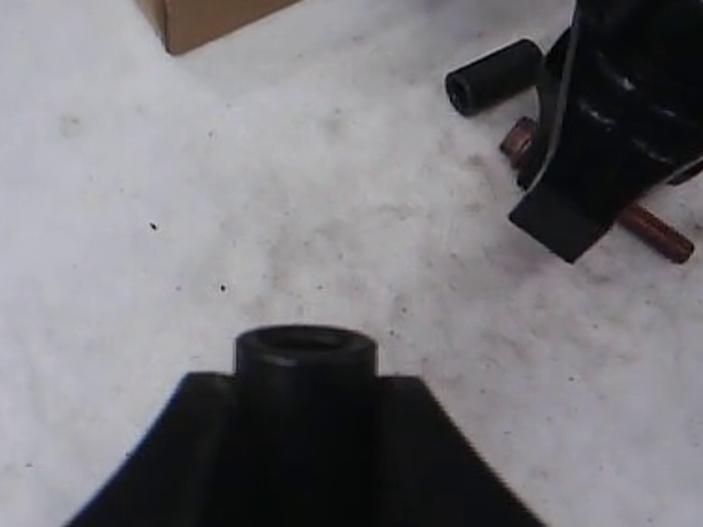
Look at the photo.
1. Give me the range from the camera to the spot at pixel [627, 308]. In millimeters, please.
327 mm
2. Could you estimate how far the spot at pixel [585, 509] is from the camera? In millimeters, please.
300 mm
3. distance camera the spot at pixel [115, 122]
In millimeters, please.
334 mm
